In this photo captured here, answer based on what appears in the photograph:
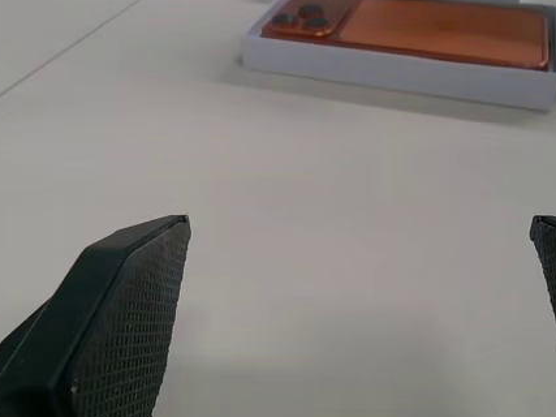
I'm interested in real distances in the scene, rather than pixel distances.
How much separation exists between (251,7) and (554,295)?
32.5cm

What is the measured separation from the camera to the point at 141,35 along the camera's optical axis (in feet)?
1.111

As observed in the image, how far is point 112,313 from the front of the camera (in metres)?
0.069

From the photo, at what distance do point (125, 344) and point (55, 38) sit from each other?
1.073 ft

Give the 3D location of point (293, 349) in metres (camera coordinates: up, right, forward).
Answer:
(-0.041, 0.005, 0.152)

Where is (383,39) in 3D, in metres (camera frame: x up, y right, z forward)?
(0.092, 0.058, 0.274)

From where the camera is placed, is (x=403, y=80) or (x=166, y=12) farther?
(x=166, y=12)

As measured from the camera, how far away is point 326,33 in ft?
0.929

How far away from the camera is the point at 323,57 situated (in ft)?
0.909

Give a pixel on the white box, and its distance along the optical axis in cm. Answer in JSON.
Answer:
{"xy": [403, 67], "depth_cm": 26.3}

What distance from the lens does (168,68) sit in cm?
30.4

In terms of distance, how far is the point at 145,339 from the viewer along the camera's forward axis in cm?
8.0

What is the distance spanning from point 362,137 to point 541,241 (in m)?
0.152

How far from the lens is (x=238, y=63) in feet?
1.006

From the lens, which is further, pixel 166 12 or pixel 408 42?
pixel 166 12

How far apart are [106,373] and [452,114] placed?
0.226 metres

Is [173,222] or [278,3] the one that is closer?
[173,222]

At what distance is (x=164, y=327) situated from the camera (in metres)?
0.090
